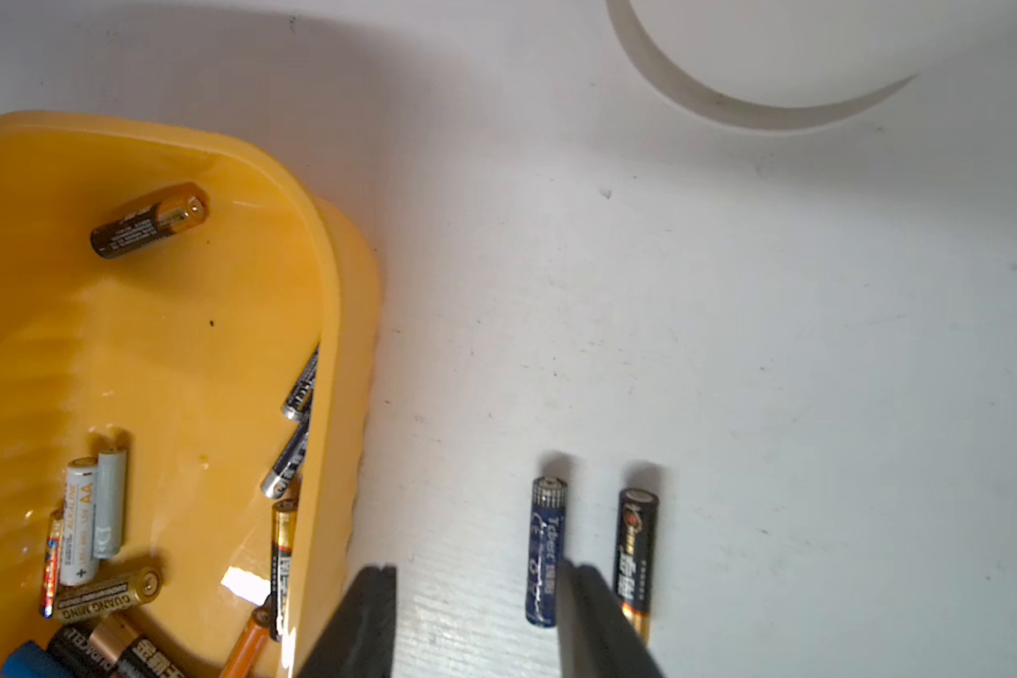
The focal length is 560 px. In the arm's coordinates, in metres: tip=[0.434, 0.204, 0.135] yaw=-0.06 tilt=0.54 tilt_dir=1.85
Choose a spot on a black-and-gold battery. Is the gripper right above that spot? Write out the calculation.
Black-and-gold battery: pixel (638, 503)
Going straight down, the gripper lands at: (532, 431)
Error right in the image ~ 0.038 m
Error up in the image ~ -0.019 m
Image right, in the arm's axes = (cos(yaw), sin(yaw)) = (cos(-0.06), sin(-0.06)) = (0.998, -0.060)
Image up, in the arm's axes = (-sin(yaw), cos(yaw)) = (0.060, 0.998)
Move = error right * image right + error up * image up = 0.038 * (0.998, -0.060) + (-0.019) * (0.060, 0.998) = (0.037, -0.021) m
Goal = tip + move = (0.434, 0.204) + (0.037, -0.021) = (0.471, 0.183) m
Distance to move = sqrt(0.037**2 + (-0.021)**2) = 0.043 m
Lined up (within 0.02 m)? 0.043 >= 0.02, so no
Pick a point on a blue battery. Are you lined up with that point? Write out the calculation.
Blue battery: pixel (34, 672)
Going straight down, the gripper lands at: (532, 431)
Error right in the image ~ -0.205 m
Error up in the image ~ -0.097 m
Image right, in the arm's axes = (cos(yaw), sin(yaw)) = (cos(-0.06), sin(-0.06)) = (0.998, -0.060)
Image up, in the arm's axes = (-sin(yaw), cos(yaw)) = (0.060, 0.998)
Move = error right * image right + error up * image up = -0.205 * (0.998, -0.060) + (-0.097) * (0.060, 0.998) = (-0.210, -0.085) m
Goal = tip + move = (0.434, 0.204) + (-0.210, -0.085) = (0.224, 0.119) m
Distance to move = sqrt((-0.210)**2 + (-0.085)**2) = 0.227 m
Lined up (within 0.02 m)? 0.227 >= 0.02, so no
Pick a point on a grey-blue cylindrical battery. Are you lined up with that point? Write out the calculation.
Grey-blue cylindrical battery: pixel (549, 493)
Going straight down, the gripper lands at: (532, 431)
Error right in the image ~ 0.007 m
Error up in the image ~ -0.018 m
Image right, in the arm's axes = (cos(yaw), sin(yaw)) = (cos(-0.06), sin(-0.06)) = (0.998, -0.060)
Image up, in the arm's axes = (-sin(yaw), cos(yaw)) = (0.060, 0.998)
Move = error right * image right + error up * image up = 0.007 * (0.998, -0.060) + (-0.018) * (0.060, 0.998) = (0.006, -0.018) m
Goal = tip + move = (0.434, 0.204) + (0.006, -0.018) = (0.440, 0.186) m
Distance to move = sqrt(0.006**2 + (-0.018)**2) = 0.019 m
Lined up (within 0.02 m)? 0.019 < 0.02, so yes
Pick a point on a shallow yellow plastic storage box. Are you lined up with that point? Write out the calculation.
Shallow yellow plastic storage box: pixel (56, 344)
Going straight down, the gripper lands at: (532, 431)
Error right in the image ~ -0.209 m
Error up in the image ~ 0.029 m
Image right, in the arm's axes = (cos(yaw), sin(yaw)) = (cos(-0.06), sin(-0.06)) = (0.998, -0.060)
Image up, in the arm's axes = (-sin(yaw), cos(yaw)) = (0.060, 0.998)
Move = error right * image right + error up * image up = -0.209 * (0.998, -0.060) + 0.029 * (0.060, 0.998) = (-0.207, 0.041) m
Goal = tip + move = (0.434, 0.204) + (-0.207, 0.041) = (0.227, 0.245) m
Distance to move = sqrt((-0.207)**2 + 0.041**2) = 0.211 m
Lined up (within 0.02 m)? 0.211 >= 0.02, so no
